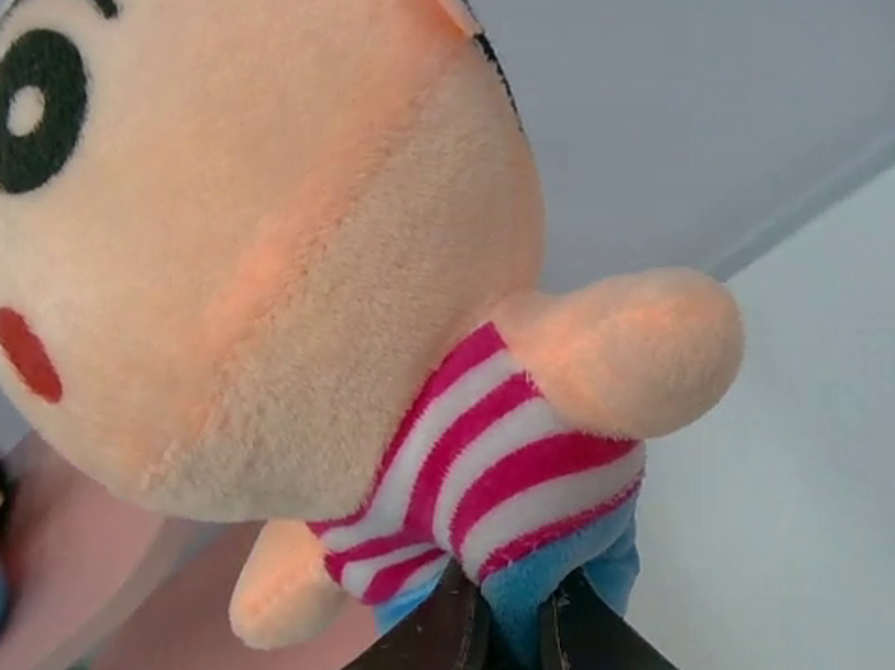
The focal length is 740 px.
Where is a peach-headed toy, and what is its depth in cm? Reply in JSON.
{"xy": [246, 214], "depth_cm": 9.5}
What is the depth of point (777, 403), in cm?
57.9
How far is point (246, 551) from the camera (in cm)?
56.0
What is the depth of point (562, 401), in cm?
9.9
